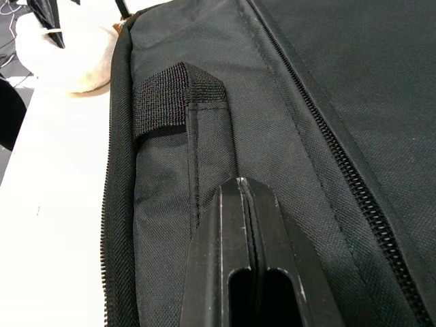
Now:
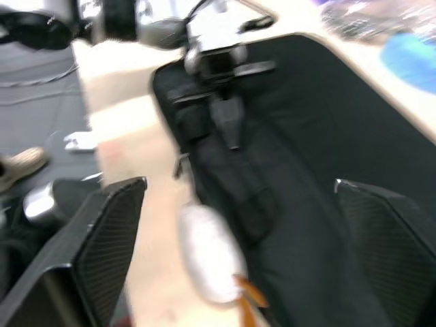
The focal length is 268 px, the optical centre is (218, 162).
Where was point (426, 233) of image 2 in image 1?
on the gripper
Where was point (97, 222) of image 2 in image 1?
on the gripper
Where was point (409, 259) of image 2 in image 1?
on the gripper
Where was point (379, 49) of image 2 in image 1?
out of view
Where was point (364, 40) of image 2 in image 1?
out of view
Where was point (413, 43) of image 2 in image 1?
out of view
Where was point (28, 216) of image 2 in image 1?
out of view
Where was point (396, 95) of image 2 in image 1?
out of view
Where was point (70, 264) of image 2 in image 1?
on the gripper
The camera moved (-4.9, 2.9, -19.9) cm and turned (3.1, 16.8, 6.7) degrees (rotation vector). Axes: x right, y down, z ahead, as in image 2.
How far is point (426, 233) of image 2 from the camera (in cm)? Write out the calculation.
Same point in image 1: it moves with the camera, so can't triangulate
Depth by eye ≈ 6.3 cm
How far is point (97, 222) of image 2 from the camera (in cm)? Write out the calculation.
Same point in image 1: it moves with the camera, so can't triangulate
Depth by eye ≈ 6.5 cm
